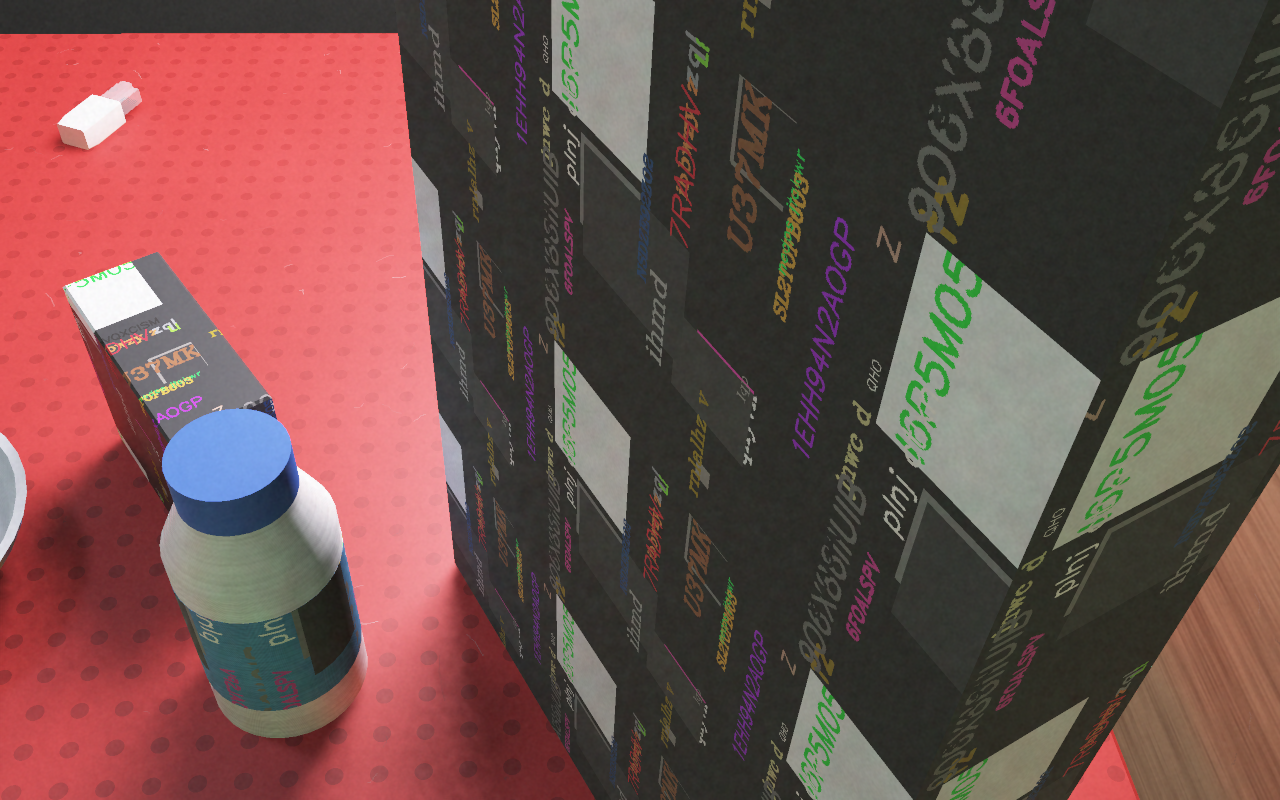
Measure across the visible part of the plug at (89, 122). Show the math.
Physical span: about 4.2 cm
Edges: (65, 142), (135, 88)
Apparent span = sqrt((135 - 65)^2 + (142 - 88)^2) = 88 px
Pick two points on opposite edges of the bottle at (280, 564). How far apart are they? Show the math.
Physical span: about 4.2 cm
Edges: (178, 602), (343, 542)
Apparent span = sqrt((343 - 178)^2 + (602 - 542)^2) = 176 px
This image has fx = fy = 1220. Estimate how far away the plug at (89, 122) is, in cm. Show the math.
Depth = focal length * physical span / apparent span = 1220 * 4.2 / 88 = 58.2 cm
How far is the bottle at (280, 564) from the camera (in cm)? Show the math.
Depth = focal length * physical span / apparent span = 1220 * 4.2 / 176 = 29.1 cm
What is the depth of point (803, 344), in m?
0.158
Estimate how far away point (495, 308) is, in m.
0.265
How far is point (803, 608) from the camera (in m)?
0.184
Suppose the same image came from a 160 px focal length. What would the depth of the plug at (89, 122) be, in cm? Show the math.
Depth = focal length * physical span / apparent span = 160 * 4.2 / 88 = 7.6 cm
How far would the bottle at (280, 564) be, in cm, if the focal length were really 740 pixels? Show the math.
Depth = focal length * physical span / apparent span = 740 * 4.2 / 176 = 17.7 cm
